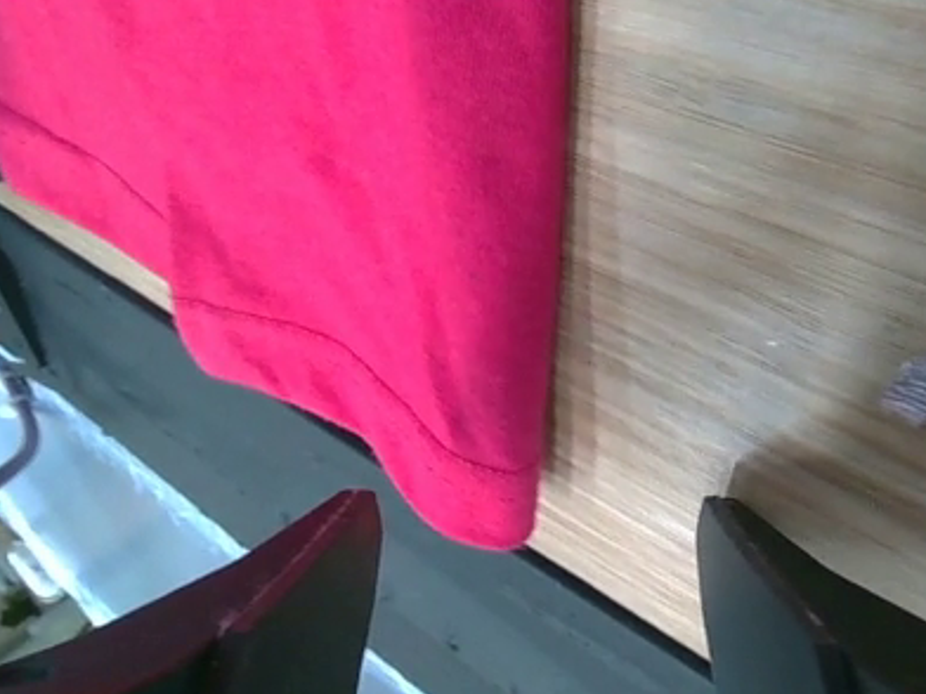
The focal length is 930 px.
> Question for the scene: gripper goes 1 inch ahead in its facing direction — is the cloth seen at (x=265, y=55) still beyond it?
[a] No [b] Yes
b
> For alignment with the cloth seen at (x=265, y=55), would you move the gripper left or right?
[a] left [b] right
a
